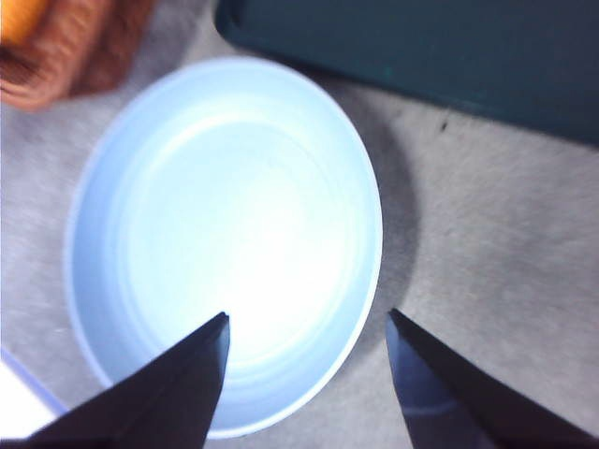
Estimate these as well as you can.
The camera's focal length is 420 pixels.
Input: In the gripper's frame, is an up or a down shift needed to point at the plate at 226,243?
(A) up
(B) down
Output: B
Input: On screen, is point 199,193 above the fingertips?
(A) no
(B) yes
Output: B
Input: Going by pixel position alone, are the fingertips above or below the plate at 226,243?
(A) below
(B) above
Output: A
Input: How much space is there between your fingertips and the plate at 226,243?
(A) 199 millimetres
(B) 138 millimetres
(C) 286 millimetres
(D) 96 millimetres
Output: B
